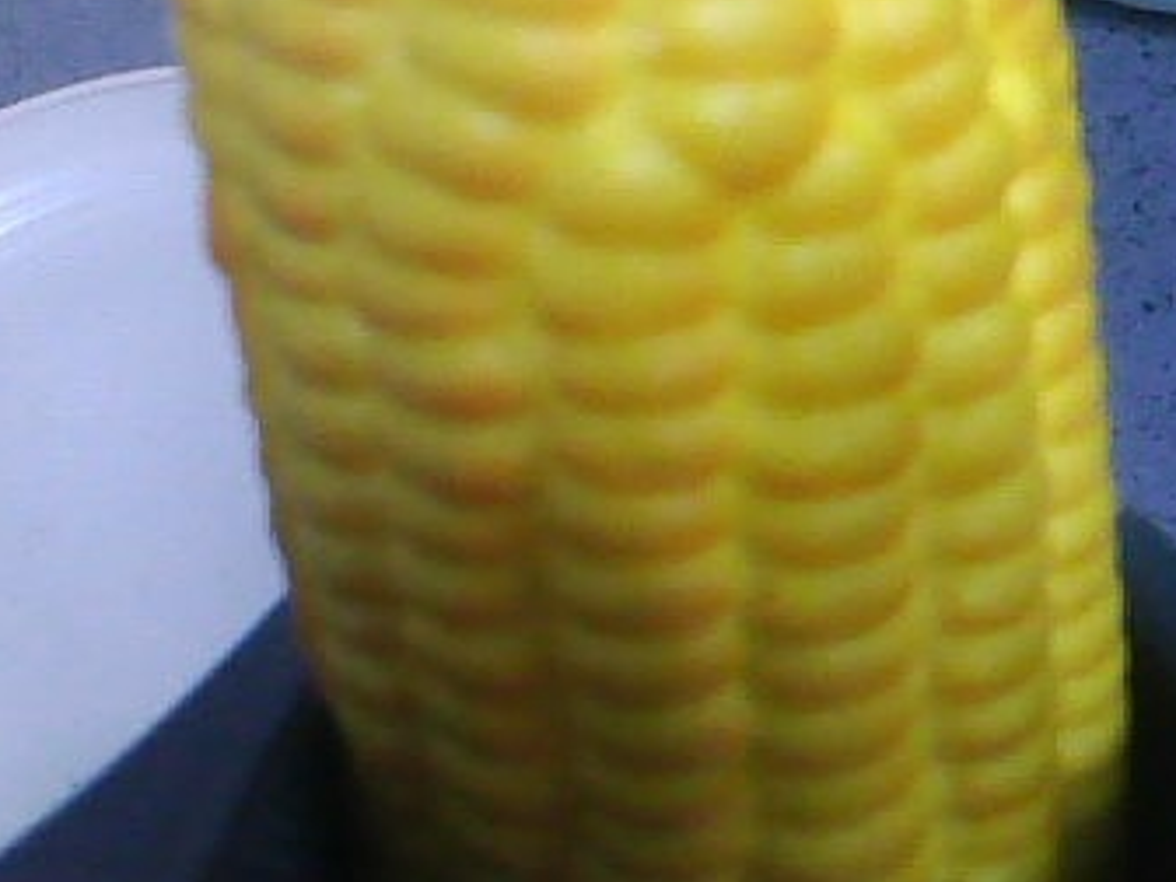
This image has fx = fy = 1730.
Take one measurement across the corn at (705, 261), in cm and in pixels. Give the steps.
Physical size ≈ 4.2 cm
Edge pixels: (239, 322), (1086, 212)
Size in the image = √((1086 − 239)² + (322 − 212)²) = 854 px
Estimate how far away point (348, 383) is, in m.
0.080
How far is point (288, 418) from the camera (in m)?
0.085
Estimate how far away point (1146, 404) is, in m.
0.340
